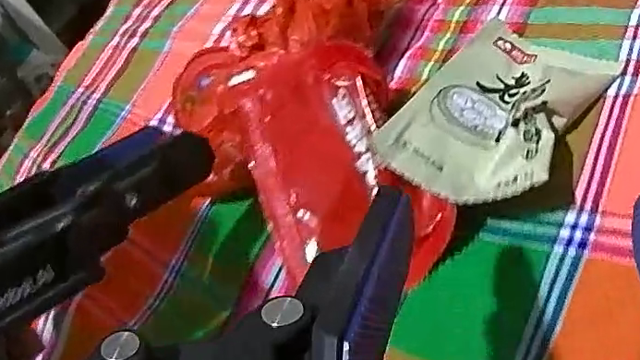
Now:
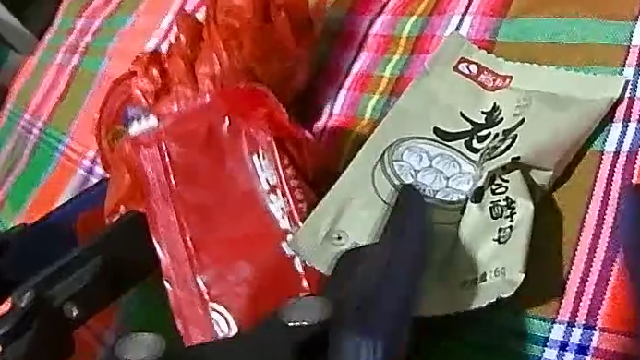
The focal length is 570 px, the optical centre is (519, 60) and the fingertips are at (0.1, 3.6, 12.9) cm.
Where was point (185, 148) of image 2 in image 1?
[277, 93]
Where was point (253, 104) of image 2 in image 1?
[338, 58]
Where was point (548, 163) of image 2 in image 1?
[564, 112]
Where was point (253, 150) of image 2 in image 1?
[333, 95]
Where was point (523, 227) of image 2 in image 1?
[545, 149]
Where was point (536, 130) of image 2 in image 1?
[556, 88]
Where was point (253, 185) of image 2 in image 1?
[332, 120]
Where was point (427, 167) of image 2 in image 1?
[470, 107]
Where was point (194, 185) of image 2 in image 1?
[283, 120]
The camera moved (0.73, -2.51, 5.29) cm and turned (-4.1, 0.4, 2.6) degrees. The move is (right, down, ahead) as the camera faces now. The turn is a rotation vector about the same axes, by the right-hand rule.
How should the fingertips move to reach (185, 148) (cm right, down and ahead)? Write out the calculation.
Same point in image 1: (277, 93)
Lens distortion: too large to triangulate
Depth by eye ≈ 13.9 cm
Right of the camera ≈ -9.4 cm
Down from the camera ≈ 2.5 cm
From the fingertips = (right, down, depth) - fingertips = (-9.4, 2.5, 13.9) - (0.1, 3.6, 12.9) = (-9.5, -1.1, 1.0) cm
Between the fingers? no
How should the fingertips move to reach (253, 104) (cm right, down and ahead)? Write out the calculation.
Same point in image 1: (338, 58)
Lens distortion: too large to triangulate
Depth by eye ≈ 14.2 cm
Right of the camera ≈ -7.2 cm
Down from the camera ≈ 1.2 cm
From the fingertips = (right, down, depth) - fingertips = (-7.2, 1.2, 14.2) - (0.1, 3.6, 12.9) = (-7.3, -2.4, 1.3) cm
Between the fingers? no
